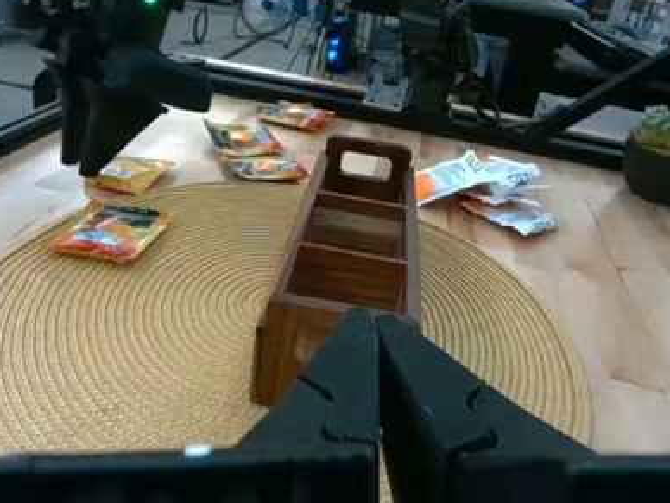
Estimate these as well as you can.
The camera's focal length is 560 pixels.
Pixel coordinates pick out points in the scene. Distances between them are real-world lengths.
Work out how far pixel x=95, y=127 is from pixel x=126, y=18. Roughly is fine.
Measured in 3D, the distance from pixel x=95, y=127 to pixel x=126, y=18 is 0.08 m.
What is the depth value of pixel x=417, y=413? Roughly is fine.
Pixel x=417, y=413 lies at roughly 0.07 m from the camera.
How far would I have to move to get from pixel x=493, y=154 to pixel x=126, y=66 in a straight line? Roughly is fine.
The actual distance between pixel x=493, y=154 and pixel x=126, y=66 is close to 0.48 m.
Out of pixel x=126, y=66 and pixel x=493, y=154, which is closer in?
In the depth comparison of pixel x=126, y=66 and pixel x=493, y=154, the closer one is pixel x=126, y=66.
How far off is pixel x=42, y=279 from whoever took this picture? Roughly is fine.
The depth of pixel x=42, y=279 is 0.34 m.
I'd like the distance from the camera to pixel x=206, y=227. Roughly is fine.
The distance between the lens and pixel x=206, y=227 is 0.43 m.
